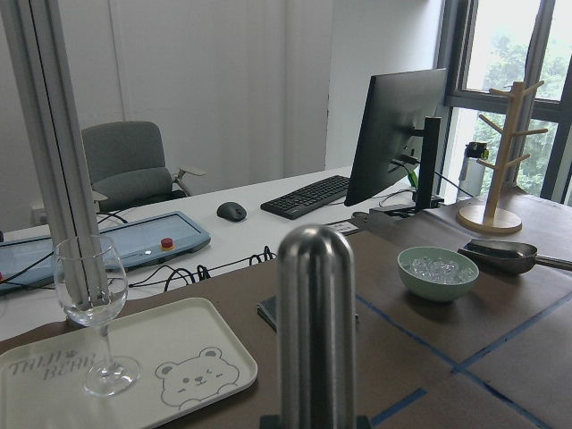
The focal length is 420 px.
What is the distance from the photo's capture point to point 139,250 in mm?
1061

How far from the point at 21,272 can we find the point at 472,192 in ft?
4.219

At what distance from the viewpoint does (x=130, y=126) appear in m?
2.227

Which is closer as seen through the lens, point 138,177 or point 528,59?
point 528,59

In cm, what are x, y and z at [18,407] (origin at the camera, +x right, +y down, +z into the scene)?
(-32.6, 23.1, 50.1)

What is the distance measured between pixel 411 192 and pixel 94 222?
48.56 inches

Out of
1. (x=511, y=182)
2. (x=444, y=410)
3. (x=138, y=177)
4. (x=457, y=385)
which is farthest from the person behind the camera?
(x=138, y=177)

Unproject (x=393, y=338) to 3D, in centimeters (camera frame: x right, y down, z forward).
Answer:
(16.3, 18.5, 63.4)

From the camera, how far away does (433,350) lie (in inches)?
24.01

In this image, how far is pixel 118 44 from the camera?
242.7 centimetres

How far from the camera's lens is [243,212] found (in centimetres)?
133.1

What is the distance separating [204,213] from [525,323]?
974 mm

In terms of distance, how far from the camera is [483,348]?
0.616m

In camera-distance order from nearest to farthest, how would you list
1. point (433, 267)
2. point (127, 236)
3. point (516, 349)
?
point (516, 349)
point (433, 267)
point (127, 236)

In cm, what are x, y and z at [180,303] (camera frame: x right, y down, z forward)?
(-17.6, 14.5, 69.5)

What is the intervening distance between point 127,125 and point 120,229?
48.01 inches

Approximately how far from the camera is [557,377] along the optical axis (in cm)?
56.4

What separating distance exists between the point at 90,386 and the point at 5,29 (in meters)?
0.448

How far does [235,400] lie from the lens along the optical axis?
0.519 metres

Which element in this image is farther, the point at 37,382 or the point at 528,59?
the point at 528,59

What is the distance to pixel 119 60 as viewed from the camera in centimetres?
245.9

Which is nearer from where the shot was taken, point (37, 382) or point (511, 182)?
point (37, 382)

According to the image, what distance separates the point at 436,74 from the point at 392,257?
68.3 centimetres
